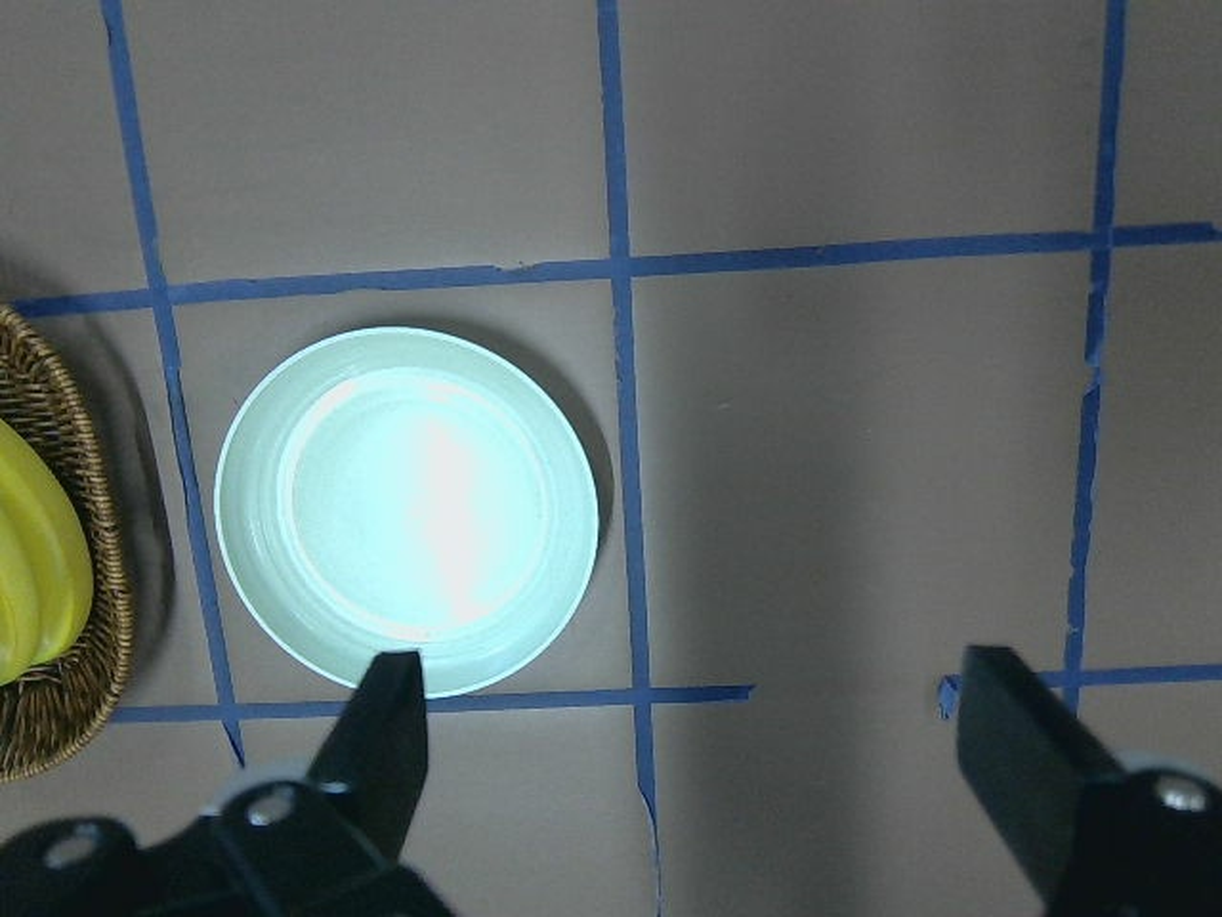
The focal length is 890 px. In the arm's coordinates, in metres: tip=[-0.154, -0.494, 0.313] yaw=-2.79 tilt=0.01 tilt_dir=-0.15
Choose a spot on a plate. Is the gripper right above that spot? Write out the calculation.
Plate: pixel (405, 497)
Where the gripper would land: (666, 409)
Error right in the picture ≈ -0.138 m
Error up in the picture ≈ -0.045 m
Picture right, in the arm's axes = (cos(yaw), sin(yaw)) = (cos(-2.79), sin(-2.79)) = (-0.939, -0.344)
Picture up, in the arm's axes = (-sin(yaw), cos(yaw)) = (0.344, -0.939)
Move = error right × picture right + error up × picture up = -0.138 × (-0.939, -0.344) + (-0.045) × (0.344, -0.939) = (0.114, 0.090) m
Target = tip + move = (-0.154, -0.494) + (0.114, 0.090) = (-0.040, -0.404) m
Length of the move = √(0.114² + 0.090²) = 0.145 m
Lined up (within 0.02 m)? 0.145 ≥ 0.02, so no
